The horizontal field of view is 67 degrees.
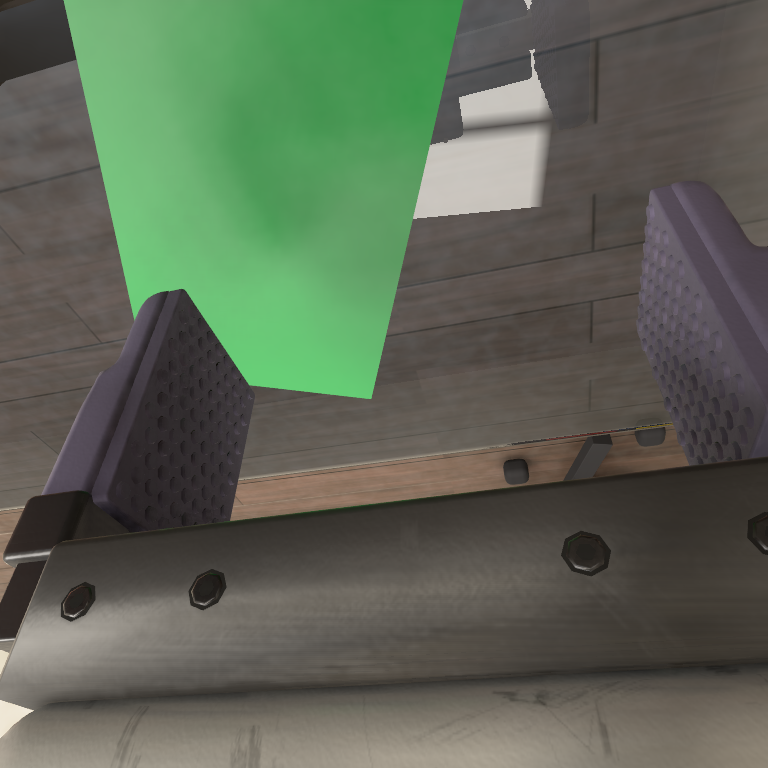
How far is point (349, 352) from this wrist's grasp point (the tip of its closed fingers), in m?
0.07

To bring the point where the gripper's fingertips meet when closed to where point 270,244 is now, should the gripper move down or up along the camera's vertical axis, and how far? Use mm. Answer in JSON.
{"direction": "up", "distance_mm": 22}

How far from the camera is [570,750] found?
0.05 meters

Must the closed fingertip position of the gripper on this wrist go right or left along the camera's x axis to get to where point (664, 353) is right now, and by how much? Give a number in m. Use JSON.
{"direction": "right", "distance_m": 0.047}

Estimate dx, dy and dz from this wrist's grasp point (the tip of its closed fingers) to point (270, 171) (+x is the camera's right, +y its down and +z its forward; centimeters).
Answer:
(-3.6, -3.7, 1.5)

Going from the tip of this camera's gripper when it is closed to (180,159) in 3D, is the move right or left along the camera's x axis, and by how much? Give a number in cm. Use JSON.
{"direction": "left", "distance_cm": 5.8}

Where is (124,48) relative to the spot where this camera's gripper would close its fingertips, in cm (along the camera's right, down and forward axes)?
(-6.3, -5.5, -0.6)

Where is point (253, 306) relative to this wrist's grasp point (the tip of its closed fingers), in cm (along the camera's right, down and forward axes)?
(-4.8, -0.7, 5.0)

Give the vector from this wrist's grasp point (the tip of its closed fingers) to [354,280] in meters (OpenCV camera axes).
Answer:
(-0.016, -0.014, 0.041)

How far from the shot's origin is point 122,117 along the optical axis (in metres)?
0.14

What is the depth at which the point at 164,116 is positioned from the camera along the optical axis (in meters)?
0.14

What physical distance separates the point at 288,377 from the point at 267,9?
114 mm

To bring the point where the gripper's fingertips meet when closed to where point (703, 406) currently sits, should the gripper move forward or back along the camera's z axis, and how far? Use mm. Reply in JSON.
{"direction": "back", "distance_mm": 34}

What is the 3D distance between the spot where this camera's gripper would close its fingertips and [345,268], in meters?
0.05

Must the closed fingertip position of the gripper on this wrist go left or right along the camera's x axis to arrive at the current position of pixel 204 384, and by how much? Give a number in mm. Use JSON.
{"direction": "left", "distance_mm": 47}

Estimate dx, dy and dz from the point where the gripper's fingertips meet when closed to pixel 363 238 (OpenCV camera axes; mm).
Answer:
(-13, -23, 30)

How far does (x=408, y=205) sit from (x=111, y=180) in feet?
0.25

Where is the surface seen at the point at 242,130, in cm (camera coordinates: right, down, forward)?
(-3.4, -6.0, 13.8)

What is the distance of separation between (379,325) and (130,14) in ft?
0.33

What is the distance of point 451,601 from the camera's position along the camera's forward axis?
0.06 m
